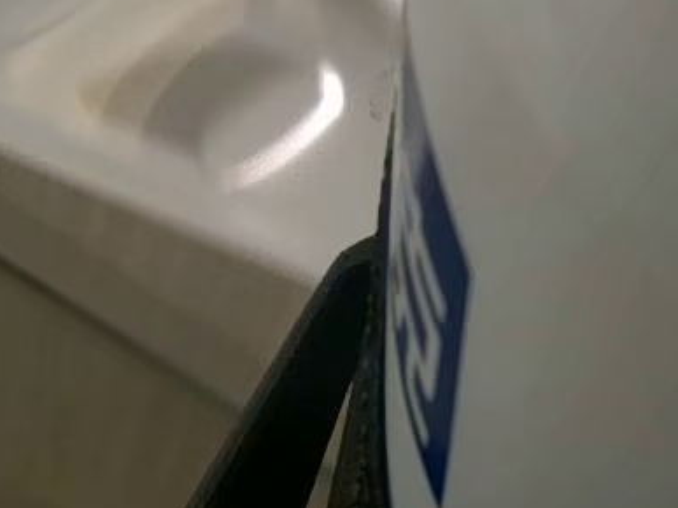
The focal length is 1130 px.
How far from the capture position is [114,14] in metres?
0.269

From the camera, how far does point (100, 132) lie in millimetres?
287

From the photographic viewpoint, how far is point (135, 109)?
0.280 m

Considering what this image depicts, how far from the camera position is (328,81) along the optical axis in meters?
0.261

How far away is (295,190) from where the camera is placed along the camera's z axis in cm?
27.6
